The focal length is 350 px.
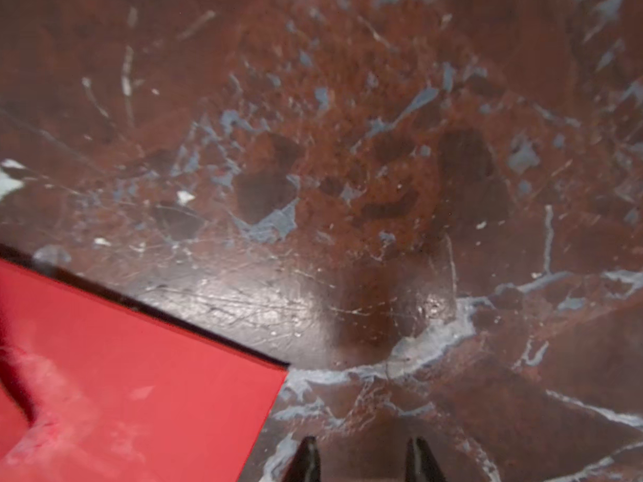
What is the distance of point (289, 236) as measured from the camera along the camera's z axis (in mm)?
106

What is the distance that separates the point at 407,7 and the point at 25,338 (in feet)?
0.477

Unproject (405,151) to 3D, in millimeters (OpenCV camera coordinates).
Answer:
(23, -22, 94)

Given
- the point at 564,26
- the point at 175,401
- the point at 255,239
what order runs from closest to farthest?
the point at 564,26 < the point at 255,239 < the point at 175,401

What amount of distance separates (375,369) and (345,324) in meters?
0.020

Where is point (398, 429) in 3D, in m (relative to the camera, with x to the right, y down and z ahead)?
(0.029, 0.066, 0.128)

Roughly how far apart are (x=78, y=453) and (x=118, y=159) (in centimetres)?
10.8

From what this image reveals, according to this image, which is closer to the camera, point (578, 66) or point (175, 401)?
point (578, 66)

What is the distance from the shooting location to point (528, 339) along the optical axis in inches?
4.28

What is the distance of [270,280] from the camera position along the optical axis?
4.40 inches

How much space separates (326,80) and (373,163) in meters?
0.023

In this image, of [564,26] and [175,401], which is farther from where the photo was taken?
[175,401]

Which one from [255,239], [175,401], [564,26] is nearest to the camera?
[564,26]

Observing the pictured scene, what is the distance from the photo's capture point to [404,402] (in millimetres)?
123

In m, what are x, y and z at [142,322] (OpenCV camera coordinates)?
(-0.056, 0.024, 0.119)

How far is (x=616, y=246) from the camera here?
95mm

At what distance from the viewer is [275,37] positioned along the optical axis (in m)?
0.088

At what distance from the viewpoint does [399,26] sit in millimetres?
84

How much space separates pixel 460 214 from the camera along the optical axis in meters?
0.098

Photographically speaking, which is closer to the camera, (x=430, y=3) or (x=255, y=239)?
(x=430, y=3)

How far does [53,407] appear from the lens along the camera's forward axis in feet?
0.441

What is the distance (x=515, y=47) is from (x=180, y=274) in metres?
0.110

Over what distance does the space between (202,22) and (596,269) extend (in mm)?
125
